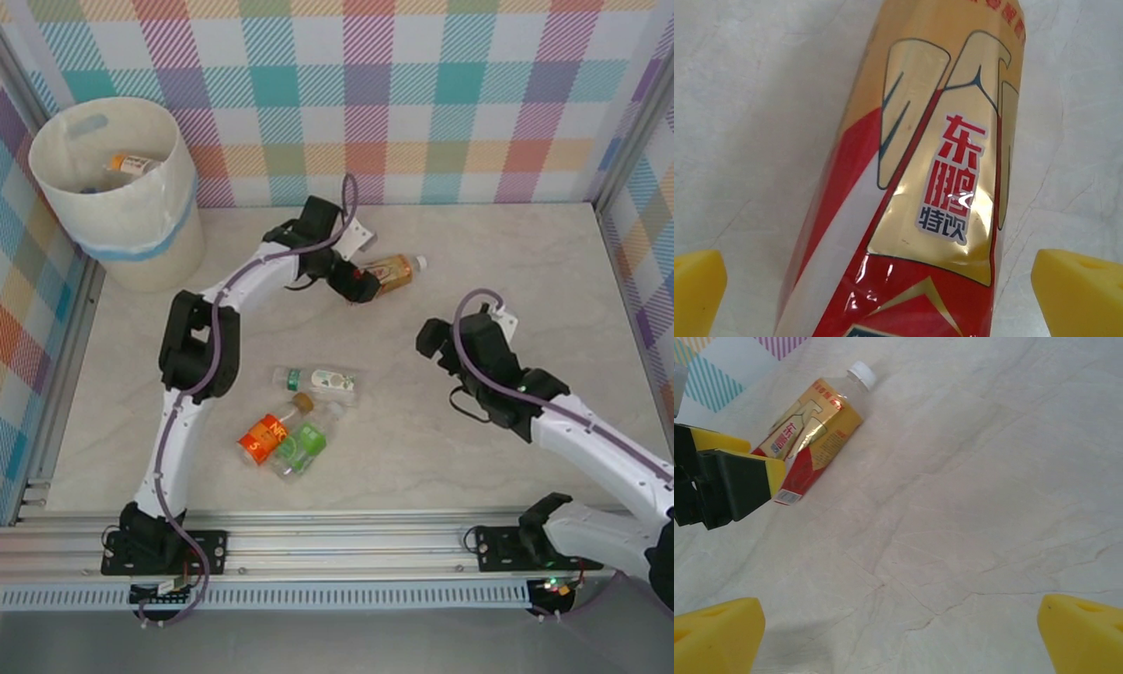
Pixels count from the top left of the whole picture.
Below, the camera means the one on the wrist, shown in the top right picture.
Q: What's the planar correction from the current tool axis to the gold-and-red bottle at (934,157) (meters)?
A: Right: 0.017 m, up: 0.030 m
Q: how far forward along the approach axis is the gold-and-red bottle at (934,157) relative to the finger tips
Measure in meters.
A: 0.014 m
